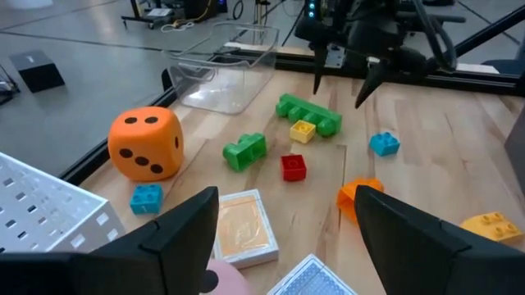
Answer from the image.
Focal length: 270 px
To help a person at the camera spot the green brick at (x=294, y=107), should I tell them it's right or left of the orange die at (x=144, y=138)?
right

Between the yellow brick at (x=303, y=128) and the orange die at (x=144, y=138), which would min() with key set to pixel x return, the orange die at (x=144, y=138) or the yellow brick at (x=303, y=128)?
the orange die

